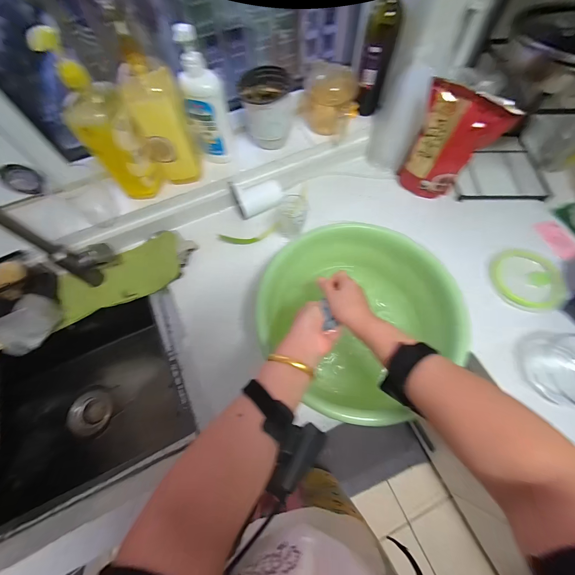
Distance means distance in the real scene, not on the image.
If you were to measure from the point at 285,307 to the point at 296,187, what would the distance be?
0.367m

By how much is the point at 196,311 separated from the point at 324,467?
0.994m

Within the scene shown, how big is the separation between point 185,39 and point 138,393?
0.776m

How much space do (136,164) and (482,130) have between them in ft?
2.315

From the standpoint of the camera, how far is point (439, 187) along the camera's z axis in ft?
2.169

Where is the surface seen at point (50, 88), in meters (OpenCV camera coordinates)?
(-0.498, -0.419, 0.543)

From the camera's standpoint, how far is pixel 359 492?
1118 millimetres

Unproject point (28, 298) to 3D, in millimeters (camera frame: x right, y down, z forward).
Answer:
(-502, 20, 500)

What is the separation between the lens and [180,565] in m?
0.180

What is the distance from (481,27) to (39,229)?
1.049 metres

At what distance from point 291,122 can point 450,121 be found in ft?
1.179

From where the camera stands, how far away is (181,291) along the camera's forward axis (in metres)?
0.579

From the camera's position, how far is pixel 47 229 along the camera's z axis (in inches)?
22.69

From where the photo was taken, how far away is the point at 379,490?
1120 millimetres

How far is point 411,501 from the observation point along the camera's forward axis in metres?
1.086

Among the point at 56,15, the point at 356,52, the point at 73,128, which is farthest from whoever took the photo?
the point at 356,52

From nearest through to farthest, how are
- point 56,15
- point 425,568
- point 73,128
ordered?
1. point 73,128
2. point 56,15
3. point 425,568

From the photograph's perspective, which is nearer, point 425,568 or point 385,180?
point 385,180

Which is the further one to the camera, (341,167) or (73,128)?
(341,167)

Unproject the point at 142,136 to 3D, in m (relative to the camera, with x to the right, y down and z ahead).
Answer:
(-0.285, -0.297, 0.507)

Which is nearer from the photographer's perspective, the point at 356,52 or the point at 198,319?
the point at 198,319

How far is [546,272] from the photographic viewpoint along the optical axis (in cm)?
57.2

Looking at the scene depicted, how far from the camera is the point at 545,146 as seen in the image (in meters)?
0.731
